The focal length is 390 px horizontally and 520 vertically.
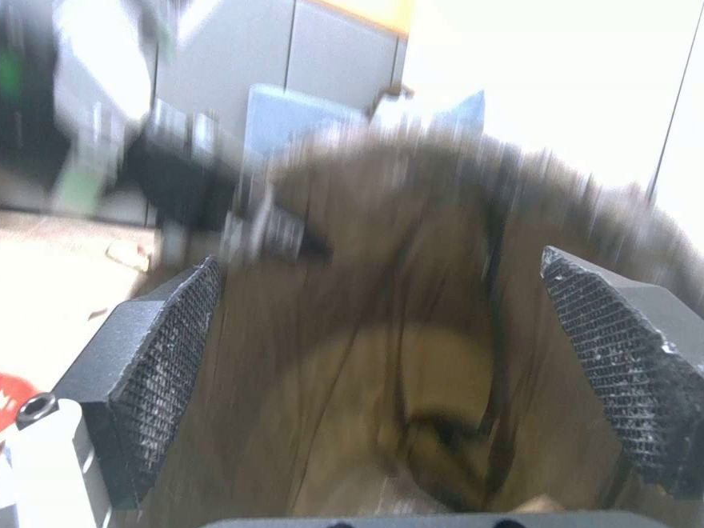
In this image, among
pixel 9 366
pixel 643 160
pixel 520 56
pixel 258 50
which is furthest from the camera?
pixel 258 50

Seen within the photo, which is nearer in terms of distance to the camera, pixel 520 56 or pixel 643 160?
pixel 643 160

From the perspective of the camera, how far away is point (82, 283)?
101.5 cm

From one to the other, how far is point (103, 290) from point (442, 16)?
1.48 metres

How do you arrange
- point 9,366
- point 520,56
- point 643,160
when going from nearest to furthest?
point 9,366
point 643,160
point 520,56

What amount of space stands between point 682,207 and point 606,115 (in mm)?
258

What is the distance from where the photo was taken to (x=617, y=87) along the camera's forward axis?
38.68 inches

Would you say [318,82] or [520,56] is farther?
[318,82]

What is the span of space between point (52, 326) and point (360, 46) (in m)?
1.49

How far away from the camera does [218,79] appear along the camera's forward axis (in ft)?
5.18

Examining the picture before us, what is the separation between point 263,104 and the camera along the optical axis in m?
1.59

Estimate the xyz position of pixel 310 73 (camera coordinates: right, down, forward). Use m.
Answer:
(-0.188, -0.642, 1.742)

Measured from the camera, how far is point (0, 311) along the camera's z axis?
31.69 inches

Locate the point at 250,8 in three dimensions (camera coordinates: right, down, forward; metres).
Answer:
(-0.414, -0.784, 1.579)

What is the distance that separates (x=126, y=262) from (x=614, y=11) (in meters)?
1.46

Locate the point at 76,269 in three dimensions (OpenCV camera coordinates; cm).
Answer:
(-76.9, 1.1, 107.7)

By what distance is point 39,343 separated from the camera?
759mm

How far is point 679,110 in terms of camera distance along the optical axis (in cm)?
86.1

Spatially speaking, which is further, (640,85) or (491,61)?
(491,61)

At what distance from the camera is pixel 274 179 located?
0.594 ft

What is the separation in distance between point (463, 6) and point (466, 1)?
0.02m

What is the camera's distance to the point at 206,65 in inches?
60.93

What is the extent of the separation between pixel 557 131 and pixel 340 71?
39.74 inches
